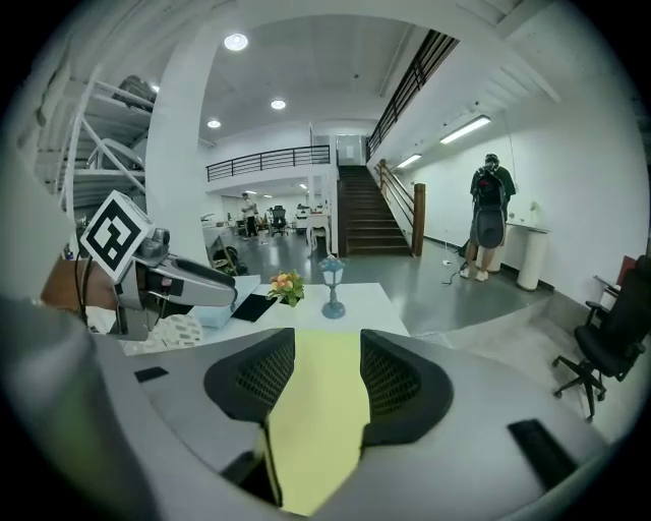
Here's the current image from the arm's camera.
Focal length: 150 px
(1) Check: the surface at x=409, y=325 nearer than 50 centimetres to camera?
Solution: No
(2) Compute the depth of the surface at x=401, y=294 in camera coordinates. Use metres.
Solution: Close to 1.460 metres.
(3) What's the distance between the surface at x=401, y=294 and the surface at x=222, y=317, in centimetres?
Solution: ~152.5 centimetres
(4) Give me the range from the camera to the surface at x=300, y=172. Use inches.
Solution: 226.8 inches.
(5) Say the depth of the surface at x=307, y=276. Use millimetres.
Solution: 2039 millimetres.
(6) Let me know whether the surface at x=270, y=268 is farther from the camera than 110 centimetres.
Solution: Yes
